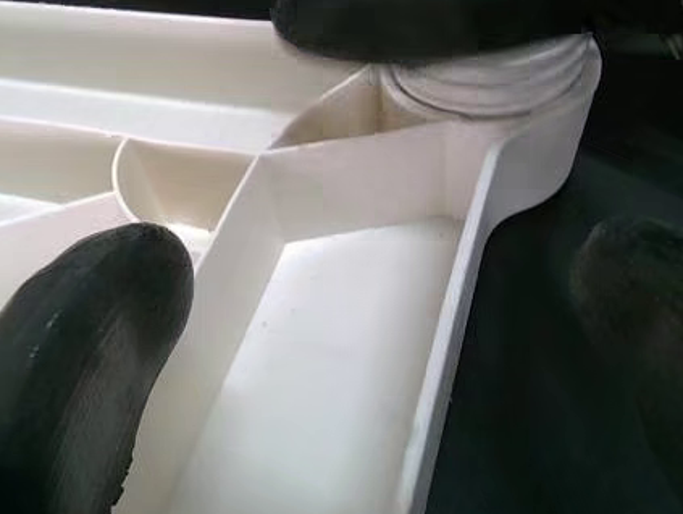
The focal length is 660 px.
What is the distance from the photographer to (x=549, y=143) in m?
0.135

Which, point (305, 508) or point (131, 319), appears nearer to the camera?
point (131, 319)

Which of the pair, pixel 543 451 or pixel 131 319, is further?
pixel 543 451

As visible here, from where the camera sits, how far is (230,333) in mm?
142

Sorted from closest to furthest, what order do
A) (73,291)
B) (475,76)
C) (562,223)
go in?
(73,291) → (475,76) → (562,223)

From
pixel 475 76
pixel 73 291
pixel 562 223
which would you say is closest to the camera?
pixel 73 291

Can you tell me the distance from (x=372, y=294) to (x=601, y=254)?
64 millimetres

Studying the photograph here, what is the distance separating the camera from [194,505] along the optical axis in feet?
0.414

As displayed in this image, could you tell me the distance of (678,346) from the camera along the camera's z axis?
0.075 m

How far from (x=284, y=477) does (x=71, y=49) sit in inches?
5.48

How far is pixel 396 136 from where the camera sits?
0.131 m

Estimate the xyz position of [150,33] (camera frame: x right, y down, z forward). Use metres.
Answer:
(-0.052, -0.061, 0.174)

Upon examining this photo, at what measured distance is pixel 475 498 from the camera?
0.126 m

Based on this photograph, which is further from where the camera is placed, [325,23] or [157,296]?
[325,23]

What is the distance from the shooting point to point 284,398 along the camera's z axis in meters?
0.138

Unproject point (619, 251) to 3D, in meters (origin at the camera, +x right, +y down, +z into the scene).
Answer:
(0.037, -0.001, 0.089)

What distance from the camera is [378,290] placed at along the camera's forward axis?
0.494ft

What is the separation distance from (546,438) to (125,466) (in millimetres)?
84

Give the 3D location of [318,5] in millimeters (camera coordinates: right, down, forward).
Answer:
(-4, -47, 121)

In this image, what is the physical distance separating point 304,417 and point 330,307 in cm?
2.6

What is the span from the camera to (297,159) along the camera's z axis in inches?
5.37

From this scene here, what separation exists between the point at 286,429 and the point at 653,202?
105 millimetres
